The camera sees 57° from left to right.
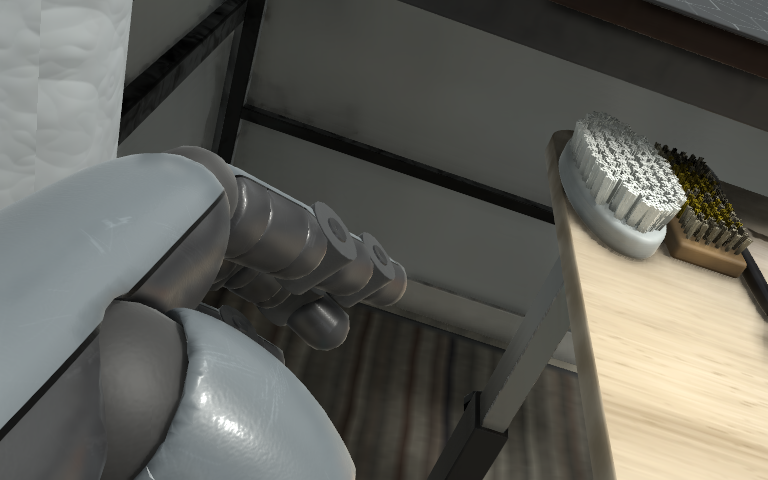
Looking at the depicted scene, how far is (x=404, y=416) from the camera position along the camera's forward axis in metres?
1.108

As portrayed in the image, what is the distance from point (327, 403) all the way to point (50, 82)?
838 millimetres

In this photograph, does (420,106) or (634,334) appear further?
(420,106)

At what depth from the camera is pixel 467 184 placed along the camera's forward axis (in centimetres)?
110.0

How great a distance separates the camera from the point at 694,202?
46.0cm

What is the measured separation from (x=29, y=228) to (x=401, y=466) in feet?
3.285

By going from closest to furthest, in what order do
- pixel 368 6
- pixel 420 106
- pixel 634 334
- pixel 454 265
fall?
pixel 634 334, pixel 368 6, pixel 420 106, pixel 454 265

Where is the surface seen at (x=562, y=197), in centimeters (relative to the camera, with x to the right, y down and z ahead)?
(11.7, -2.8, 46.7)

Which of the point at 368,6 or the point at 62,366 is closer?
the point at 62,366

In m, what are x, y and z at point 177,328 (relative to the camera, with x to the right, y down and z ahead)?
(-0.026, 0.011, 0.091)

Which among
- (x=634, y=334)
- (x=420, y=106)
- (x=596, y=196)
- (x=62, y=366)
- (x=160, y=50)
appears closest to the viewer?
(x=62, y=366)

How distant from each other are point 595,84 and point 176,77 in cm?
61.1

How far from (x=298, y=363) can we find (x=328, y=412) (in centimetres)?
10.2

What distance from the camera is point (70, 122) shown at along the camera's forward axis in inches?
12.81

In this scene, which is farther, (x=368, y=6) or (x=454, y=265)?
(x=454, y=265)

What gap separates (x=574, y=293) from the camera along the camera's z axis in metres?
0.388

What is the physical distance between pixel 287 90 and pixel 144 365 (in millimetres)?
1080

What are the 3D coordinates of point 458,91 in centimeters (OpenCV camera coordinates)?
(11.4, -22.7, 109.2)

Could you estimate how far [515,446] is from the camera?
1.129 meters

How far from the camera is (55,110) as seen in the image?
316 millimetres

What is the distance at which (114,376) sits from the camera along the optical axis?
0.261ft

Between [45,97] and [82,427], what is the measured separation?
27.7 centimetres

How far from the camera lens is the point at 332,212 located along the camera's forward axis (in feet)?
0.597
